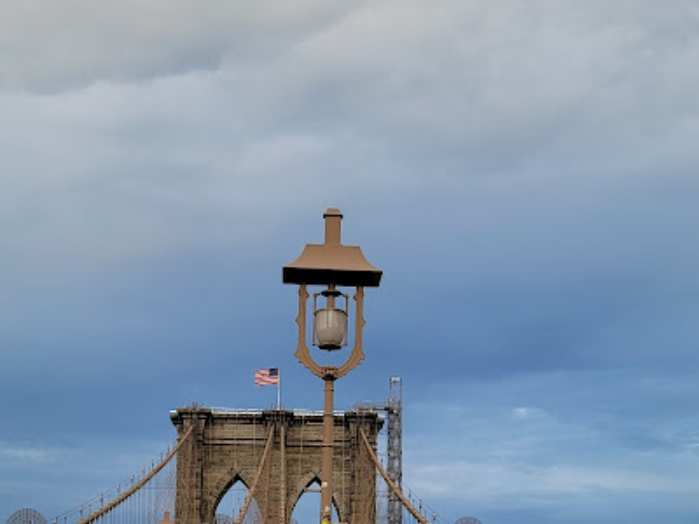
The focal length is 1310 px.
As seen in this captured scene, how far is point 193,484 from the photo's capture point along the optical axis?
7013 cm

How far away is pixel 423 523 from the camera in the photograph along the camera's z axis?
141 ft

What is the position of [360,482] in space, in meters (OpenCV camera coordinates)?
(0.61, 11.89, 70.44)

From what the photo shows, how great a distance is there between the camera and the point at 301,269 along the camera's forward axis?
1678cm

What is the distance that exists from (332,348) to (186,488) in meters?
55.2

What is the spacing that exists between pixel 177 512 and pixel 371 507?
1033cm

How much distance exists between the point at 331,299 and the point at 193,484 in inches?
2165

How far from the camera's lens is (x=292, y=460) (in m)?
71.4

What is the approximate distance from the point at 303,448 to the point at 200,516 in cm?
683

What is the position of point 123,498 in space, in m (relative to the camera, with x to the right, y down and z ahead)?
(-10.00, 10.46, 57.81)

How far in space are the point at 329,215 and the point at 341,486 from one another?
55087mm

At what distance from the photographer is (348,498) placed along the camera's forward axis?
7056 cm

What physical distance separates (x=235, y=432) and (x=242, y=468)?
2062mm

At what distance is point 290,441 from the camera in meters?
71.7

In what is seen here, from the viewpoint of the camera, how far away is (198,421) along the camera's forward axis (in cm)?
7163

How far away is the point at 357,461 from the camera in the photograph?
70817 mm

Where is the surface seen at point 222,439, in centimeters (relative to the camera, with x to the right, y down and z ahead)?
(-698, 977, 7208)

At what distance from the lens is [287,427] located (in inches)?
2824
